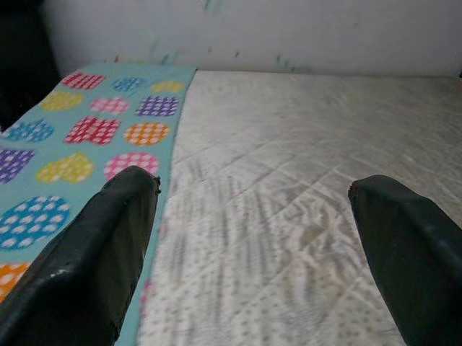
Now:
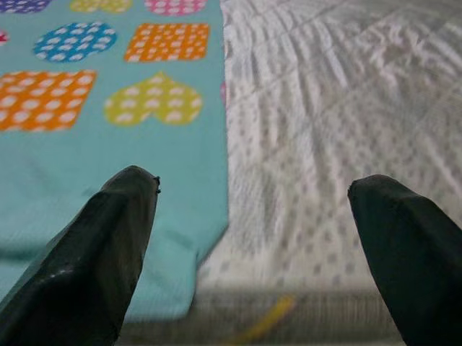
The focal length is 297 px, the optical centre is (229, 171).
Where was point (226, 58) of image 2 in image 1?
[159, 242]
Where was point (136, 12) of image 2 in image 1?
[93, 182]
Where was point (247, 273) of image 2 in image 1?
out of view
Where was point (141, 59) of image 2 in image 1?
hidden
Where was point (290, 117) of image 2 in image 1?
[198, 326]
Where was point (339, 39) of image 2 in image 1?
[267, 215]
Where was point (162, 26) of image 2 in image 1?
hidden
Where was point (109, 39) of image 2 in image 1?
[60, 218]
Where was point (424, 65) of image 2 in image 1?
[335, 250]
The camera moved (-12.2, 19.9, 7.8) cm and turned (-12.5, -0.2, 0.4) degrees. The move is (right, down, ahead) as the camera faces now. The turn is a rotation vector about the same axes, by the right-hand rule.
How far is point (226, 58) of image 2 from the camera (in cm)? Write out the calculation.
Same point in image 1: (159, 242)
Lens distortion: small
Without the rotation = (159, 242) rotated by (12.5, 0.2, -0.4) degrees = (162, 176)
Parallax in y = 176 - 58 = 118 px
Pixels from centre = 176 - 171 = 5 px
Depth = (focal length * move down - pixels from centre * move ahead) / parallax = (297 * 19.9 - 5 * 7.8) / 118 = (5910.3 - 39) / 118 = 5871.3 / 118 = 49.8 cm
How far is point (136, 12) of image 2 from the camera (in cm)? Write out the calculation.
Same point in image 1: (93, 182)
Lens distortion: small
Without the rotation = (93, 182) rotated by (12.5, 0.2, -0.4) degrees = (92, 118)
Parallax in y = 118 - 12 = 106 px
Pixels from centre = 118 - 171 = -53 px
Depth = (focal length * move down - pixels from centre * move ahead) / parallax = (297 * 19.9 - (-53) * 7.8) / 106 = (5910.3 - (-413.4)) / 106 = 6323.7 / 106 = 59.7 cm
